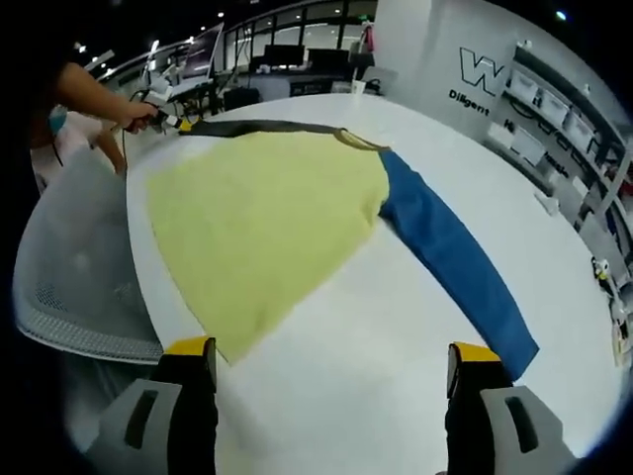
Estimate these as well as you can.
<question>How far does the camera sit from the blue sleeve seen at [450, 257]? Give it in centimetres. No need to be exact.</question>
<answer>23 centimetres</answer>
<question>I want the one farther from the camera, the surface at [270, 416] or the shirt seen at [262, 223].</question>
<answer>the shirt seen at [262, 223]</answer>
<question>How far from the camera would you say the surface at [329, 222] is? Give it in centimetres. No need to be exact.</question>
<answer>25 centimetres</answer>
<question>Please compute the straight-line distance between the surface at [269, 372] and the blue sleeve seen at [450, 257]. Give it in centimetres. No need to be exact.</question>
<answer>24 centimetres</answer>
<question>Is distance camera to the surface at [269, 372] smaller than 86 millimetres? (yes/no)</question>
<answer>no</answer>
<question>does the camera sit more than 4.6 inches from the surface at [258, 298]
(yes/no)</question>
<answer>yes</answer>
